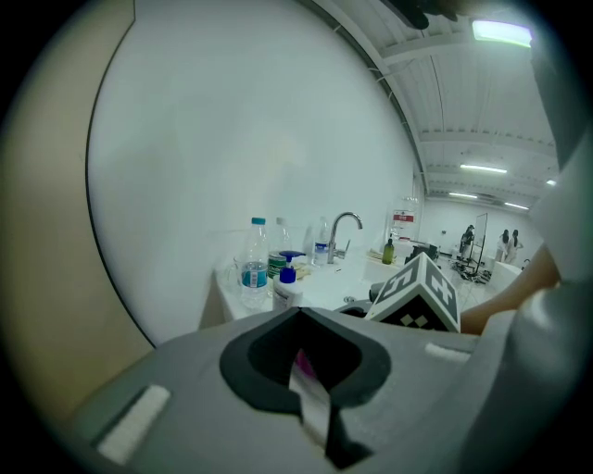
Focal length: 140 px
Q1. Need to know if the dispenser @ (285, 282) is further from the camera than point (223, 136).
A1. no

Q2. Depth to point (266, 119), please.
A2. around 0.419 meters

Q3. Of point (173, 256) and point (397, 151), which sits deeper in the scene?
A3. point (397, 151)

Q4. Is point (359, 249) more remote from the camera than point (341, 240)?
A4. yes

Q5. What distance separates point (323, 265) from the camera?
A5. around 0.632 meters

Q6. How far is point (397, 151) located from the dispenser @ (285, 282)?
A6. around 2.160 meters

